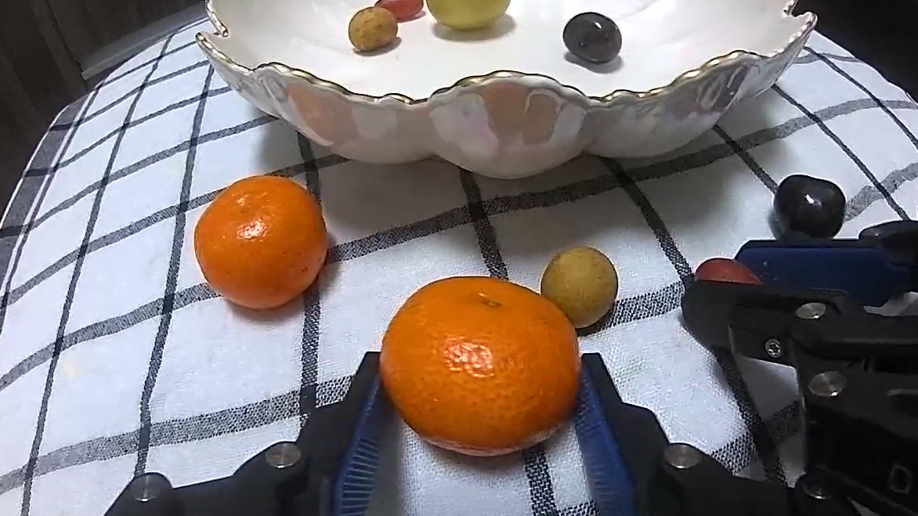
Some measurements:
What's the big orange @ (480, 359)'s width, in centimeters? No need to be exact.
4cm.

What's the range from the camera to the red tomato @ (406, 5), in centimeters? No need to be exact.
27cm.

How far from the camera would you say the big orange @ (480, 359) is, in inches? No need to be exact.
4in.

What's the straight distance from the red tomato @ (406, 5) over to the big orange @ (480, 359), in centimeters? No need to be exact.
24cm.

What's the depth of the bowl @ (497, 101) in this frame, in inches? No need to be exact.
4in.

